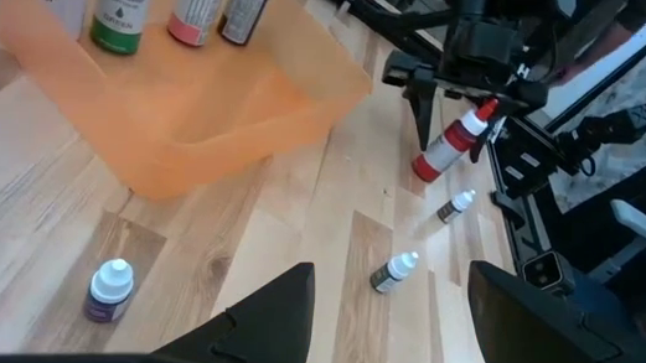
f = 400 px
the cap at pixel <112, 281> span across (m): 0.019
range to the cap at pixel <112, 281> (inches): 7.5
